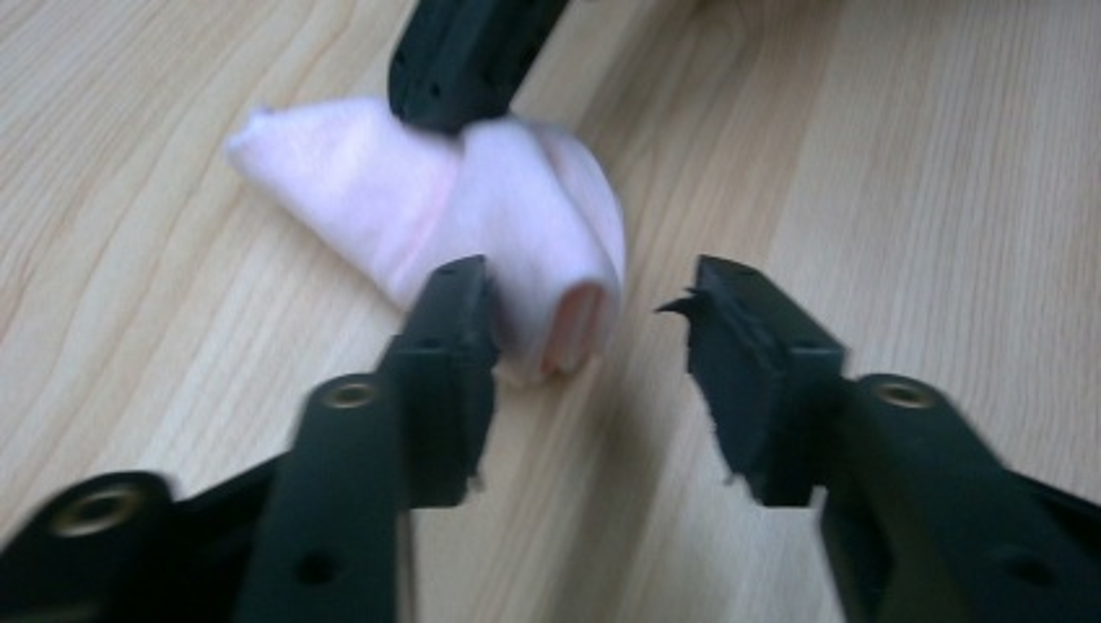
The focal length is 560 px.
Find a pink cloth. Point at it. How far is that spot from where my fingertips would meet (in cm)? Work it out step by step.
Where the fingertips would meet: at (601, 343), depth ≈ 11.2 cm
Pink cloth: at (419, 201), depth ≈ 11.8 cm
Ahead = object depth - fingertip depth = 11.8 - 11.2 = 0.6 cm
Right of the fingertips ≈ -3.8 cm
Down from the fingertips ≈ -3.0 cm
Total distance = sqrt(ahead^2 + right^2 + down^2) = sqrt(0.6^2 + (-3.8)^2 + (-3.0)^2) = 4.9 cm
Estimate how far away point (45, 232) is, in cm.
15.3
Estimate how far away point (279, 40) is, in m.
0.18
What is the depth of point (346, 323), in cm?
13.8
